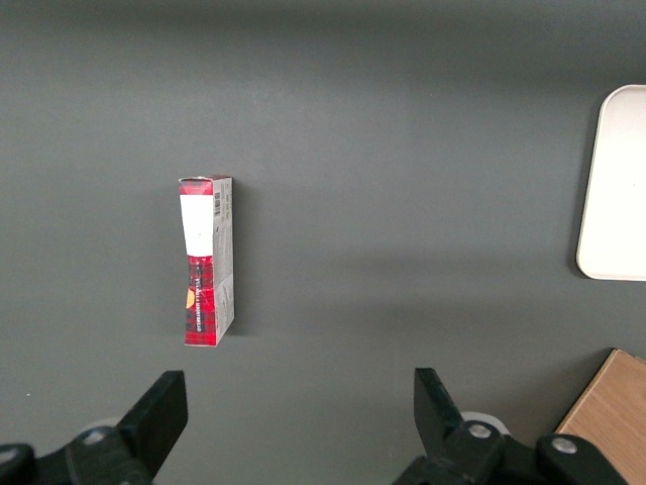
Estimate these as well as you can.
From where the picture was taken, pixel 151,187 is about 53.0 cm away.
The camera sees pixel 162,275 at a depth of 55.5 cm.
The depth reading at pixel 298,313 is 56.8 cm.
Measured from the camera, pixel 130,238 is 54.4 cm away.
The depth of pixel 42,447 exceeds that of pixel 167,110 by 10.4 cm.
